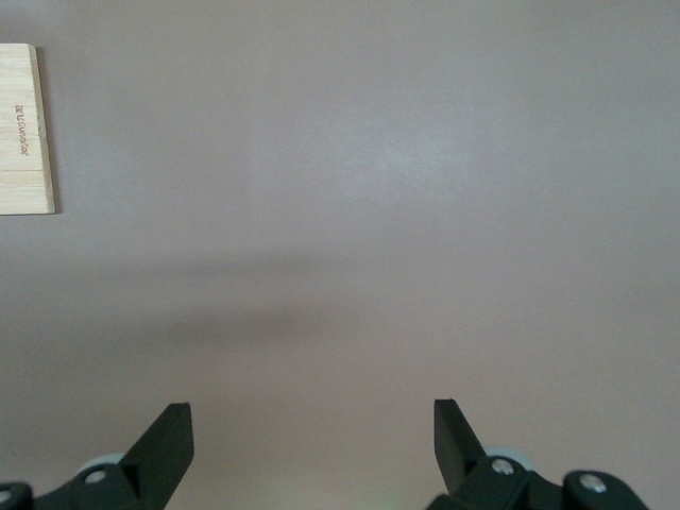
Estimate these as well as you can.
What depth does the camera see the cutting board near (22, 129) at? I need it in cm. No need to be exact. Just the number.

59

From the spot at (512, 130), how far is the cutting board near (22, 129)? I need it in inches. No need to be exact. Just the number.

28

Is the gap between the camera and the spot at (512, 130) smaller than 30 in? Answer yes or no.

yes

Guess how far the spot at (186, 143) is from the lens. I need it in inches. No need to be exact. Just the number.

24

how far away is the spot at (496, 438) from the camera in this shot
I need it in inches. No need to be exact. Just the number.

27

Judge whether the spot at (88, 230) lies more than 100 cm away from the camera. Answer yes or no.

no

